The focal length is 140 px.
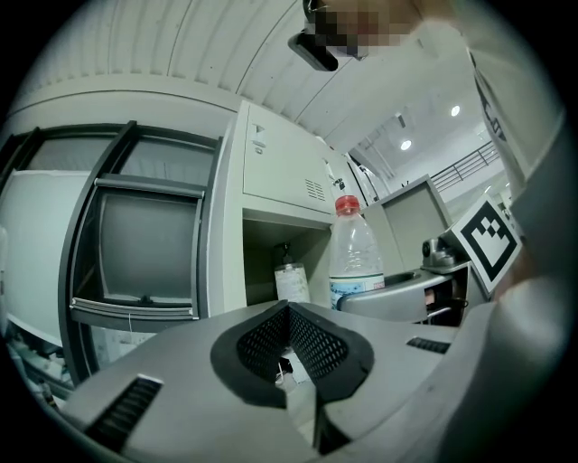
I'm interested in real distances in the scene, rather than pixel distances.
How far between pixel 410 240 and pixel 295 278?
0.799 feet

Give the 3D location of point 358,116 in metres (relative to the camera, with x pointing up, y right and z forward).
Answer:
(1.335, 0.793, 1.196)

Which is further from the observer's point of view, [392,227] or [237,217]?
[392,227]

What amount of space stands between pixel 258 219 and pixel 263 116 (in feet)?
1.322

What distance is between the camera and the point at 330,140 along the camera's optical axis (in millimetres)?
1541

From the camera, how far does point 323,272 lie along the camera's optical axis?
1.283 ft

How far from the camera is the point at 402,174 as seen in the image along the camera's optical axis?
4.178 metres

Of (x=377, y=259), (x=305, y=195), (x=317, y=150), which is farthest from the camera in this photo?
(x=317, y=150)

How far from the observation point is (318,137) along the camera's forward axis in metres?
0.642

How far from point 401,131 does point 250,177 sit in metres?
5.912

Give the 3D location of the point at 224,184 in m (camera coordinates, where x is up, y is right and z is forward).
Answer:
(0.093, -0.130, 0.249)

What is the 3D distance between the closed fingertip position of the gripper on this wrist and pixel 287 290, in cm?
17.7

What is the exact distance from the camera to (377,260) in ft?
0.422

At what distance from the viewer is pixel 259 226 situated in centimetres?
31.3

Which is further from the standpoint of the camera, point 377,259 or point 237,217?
point 237,217

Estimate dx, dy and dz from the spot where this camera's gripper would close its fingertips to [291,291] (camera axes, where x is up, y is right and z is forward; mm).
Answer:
(-72, -4, 160)

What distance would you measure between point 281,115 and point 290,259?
1.658 metres

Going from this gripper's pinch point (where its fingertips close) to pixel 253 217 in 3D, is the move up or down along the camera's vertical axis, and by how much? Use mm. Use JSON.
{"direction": "up", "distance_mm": 80}

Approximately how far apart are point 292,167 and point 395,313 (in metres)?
0.369

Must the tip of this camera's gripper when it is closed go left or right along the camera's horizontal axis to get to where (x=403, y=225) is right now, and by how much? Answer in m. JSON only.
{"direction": "right", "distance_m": 0.218}

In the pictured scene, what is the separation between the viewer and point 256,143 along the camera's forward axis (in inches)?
12.12

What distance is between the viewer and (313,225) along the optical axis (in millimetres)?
335

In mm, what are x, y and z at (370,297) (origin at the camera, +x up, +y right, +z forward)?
(-54, 67, 96)

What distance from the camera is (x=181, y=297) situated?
0.717 meters

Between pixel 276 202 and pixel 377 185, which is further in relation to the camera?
pixel 377 185

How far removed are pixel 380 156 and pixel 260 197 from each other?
598.9 centimetres

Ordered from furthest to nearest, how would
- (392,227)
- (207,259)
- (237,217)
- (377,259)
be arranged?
(207,259) > (392,227) > (237,217) > (377,259)
